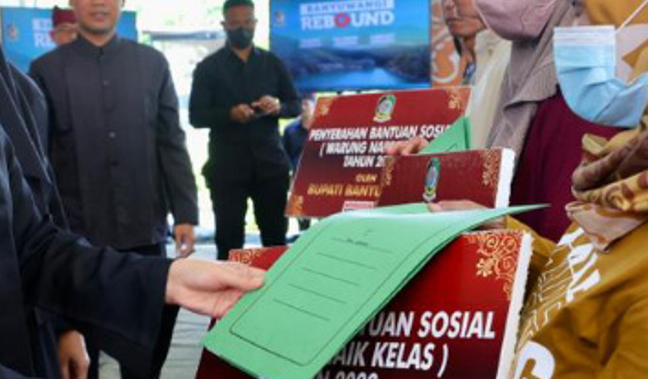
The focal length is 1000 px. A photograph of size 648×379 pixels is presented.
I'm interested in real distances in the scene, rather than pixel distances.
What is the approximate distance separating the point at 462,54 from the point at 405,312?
8.17 feet

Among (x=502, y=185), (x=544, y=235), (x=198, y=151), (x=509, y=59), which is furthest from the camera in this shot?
(x=198, y=151)

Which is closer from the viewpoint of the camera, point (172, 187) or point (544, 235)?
point (544, 235)

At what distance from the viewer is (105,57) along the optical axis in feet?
13.4

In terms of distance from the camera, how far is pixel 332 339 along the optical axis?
102 cm

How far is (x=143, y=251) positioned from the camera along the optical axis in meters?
4.19

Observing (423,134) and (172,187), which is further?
(172,187)

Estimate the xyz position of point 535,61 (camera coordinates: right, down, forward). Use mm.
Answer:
(442, -269, 2143)

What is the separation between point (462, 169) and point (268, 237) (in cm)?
453

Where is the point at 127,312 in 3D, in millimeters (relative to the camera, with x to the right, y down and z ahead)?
(-292, 182, 1466)

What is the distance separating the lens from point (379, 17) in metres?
6.46

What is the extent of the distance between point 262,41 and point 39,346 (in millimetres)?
10872

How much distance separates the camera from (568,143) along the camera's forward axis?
1.95 m

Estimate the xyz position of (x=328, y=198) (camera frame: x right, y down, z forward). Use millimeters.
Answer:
(10, 25, 2706)

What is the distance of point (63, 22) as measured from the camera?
691cm

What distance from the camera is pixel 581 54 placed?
1233 millimetres

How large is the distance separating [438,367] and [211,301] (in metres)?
0.41

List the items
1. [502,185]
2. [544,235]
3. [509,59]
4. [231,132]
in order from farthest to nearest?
[231,132] → [509,59] → [544,235] → [502,185]

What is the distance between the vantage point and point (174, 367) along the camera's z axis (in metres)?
5.18

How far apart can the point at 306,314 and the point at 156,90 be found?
3257 mm

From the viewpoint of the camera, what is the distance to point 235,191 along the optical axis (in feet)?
19.6

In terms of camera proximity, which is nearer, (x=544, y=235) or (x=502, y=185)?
(x=502, y=185)

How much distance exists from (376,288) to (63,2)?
1227cm
